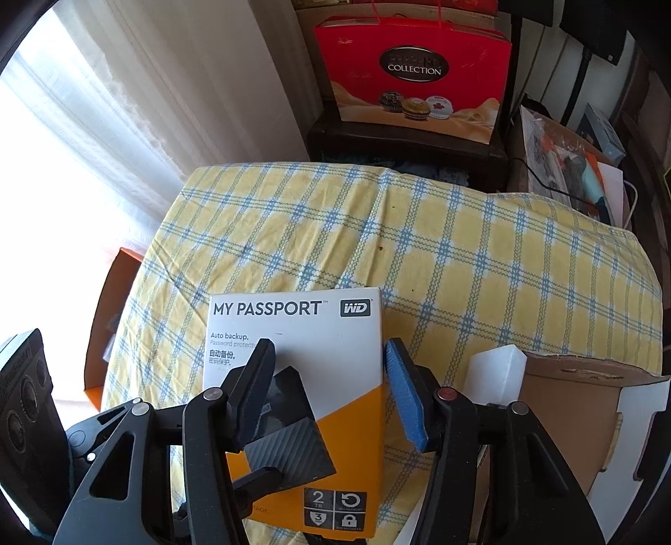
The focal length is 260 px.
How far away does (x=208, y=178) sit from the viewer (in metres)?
0.253

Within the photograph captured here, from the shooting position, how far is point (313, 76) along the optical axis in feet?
1.464

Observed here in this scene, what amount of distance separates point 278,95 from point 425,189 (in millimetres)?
334

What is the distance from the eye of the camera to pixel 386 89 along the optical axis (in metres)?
0.374

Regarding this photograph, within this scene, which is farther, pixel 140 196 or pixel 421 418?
pixel 140 196

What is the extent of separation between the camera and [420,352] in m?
0.151

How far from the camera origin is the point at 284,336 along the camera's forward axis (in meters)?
0.128

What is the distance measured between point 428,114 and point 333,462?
21.08 inches

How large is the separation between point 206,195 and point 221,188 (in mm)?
19

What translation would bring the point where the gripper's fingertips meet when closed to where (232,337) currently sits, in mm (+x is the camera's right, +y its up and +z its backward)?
(-55, 4, -4)

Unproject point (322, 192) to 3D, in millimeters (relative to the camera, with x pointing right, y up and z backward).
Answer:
(-6, 71, -204)

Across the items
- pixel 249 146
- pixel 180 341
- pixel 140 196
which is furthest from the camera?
pixel 249 146

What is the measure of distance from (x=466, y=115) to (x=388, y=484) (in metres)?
0.545

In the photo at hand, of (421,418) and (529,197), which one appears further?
(529,197)

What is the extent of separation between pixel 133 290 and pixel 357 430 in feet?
0.876

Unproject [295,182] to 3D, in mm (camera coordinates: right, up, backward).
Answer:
(-30, 85, -216)

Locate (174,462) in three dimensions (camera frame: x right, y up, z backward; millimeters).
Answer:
(-134, -159, -151)

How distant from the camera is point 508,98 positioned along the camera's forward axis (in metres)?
0.445

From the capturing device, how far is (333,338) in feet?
0.405

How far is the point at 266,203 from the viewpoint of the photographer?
0.215 m

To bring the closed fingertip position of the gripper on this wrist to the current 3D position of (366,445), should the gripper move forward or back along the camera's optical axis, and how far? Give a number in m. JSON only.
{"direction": "back", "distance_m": 0.028}

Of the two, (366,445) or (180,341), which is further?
(180,341)

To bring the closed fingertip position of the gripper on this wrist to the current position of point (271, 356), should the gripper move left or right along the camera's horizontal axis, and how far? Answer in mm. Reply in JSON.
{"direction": "left", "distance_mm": 28}

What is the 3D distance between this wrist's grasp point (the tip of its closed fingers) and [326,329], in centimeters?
1.2

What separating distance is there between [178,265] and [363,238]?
17.1 centimetres

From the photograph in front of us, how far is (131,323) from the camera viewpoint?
21.1 cm

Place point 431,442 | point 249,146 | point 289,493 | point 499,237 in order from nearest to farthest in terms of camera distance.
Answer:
point 431,442, point 289,493, point 499,237, point 249,146
